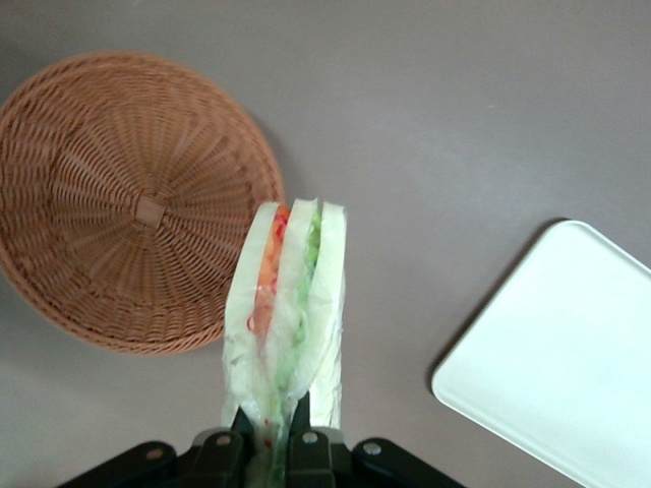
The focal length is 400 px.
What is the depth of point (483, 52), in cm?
39.6
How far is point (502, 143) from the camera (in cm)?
41.8
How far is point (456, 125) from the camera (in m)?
0.413
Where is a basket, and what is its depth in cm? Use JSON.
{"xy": [138, 173], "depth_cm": 40.5}
